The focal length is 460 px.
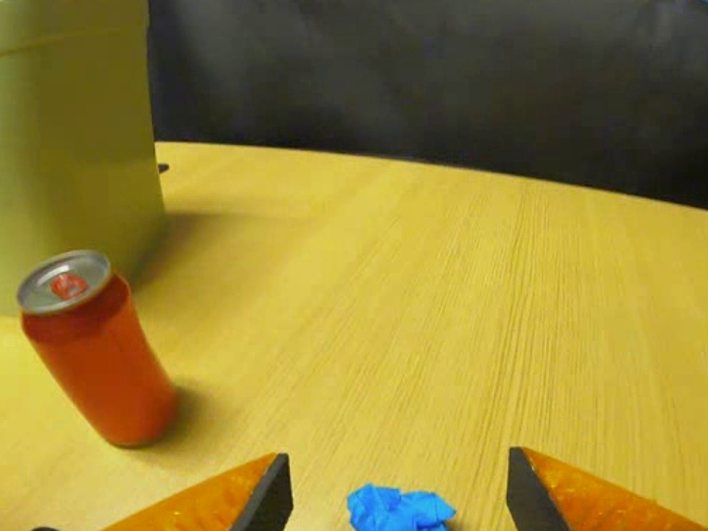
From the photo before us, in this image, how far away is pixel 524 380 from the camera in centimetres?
25.4

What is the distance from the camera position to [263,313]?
32.8 centimetres

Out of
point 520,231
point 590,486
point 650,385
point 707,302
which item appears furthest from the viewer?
point 520,231

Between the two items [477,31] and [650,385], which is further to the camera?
[477,31]

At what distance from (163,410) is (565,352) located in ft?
0.813

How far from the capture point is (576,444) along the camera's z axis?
207mm

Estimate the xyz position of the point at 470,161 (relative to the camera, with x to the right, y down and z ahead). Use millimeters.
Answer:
(187, -195, 721)

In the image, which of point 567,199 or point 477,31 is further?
point 477,31

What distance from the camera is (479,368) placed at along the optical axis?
0.878ft

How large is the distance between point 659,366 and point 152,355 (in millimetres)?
311

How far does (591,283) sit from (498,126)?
42.0cm

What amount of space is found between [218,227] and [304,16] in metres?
0.500

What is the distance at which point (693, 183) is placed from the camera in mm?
581

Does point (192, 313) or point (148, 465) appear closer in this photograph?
point (148, 465)

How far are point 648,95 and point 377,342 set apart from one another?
60.2cm

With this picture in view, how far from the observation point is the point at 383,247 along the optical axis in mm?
411

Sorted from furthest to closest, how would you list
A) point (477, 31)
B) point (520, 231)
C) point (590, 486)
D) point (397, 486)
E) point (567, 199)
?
point (477, 31)
point (567, 199)
point (520, 231)
point (397, 486)
point (590, 486)

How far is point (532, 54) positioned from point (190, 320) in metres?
0.621

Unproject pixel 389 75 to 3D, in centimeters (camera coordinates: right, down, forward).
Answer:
(5.3, -35.2, 69.7)

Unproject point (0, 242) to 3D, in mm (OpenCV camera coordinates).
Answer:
(-271, -25, 277)

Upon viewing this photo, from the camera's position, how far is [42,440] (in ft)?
0.709

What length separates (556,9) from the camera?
54.4 cm

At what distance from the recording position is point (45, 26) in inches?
8.32
